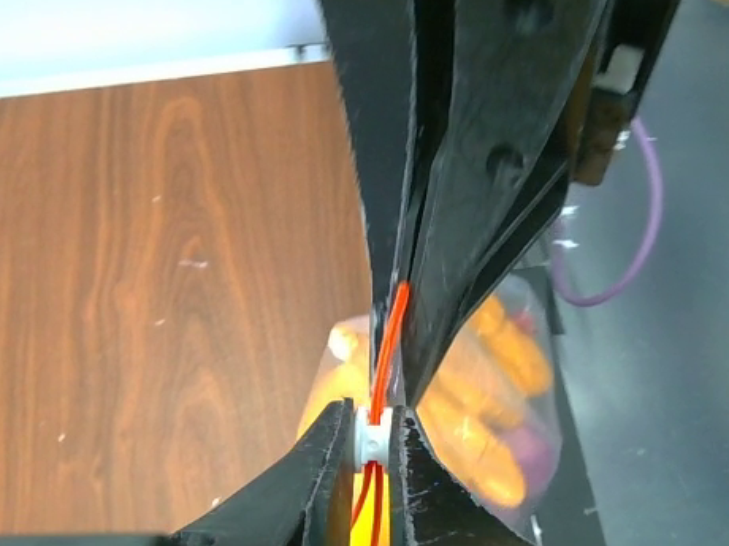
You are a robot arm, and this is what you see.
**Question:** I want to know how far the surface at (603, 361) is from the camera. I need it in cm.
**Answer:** I'd estimate 50.5 cm.

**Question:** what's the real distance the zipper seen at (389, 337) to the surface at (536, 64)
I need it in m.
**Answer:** ~0.070 m

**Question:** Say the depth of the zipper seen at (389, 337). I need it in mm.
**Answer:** Depth: 147 mm.

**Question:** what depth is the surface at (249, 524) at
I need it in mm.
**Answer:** 75 mm from the camera.

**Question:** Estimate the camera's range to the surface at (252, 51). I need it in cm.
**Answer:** It's 71.2 cm away.

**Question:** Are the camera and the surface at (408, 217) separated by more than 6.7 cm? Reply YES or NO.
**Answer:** YES

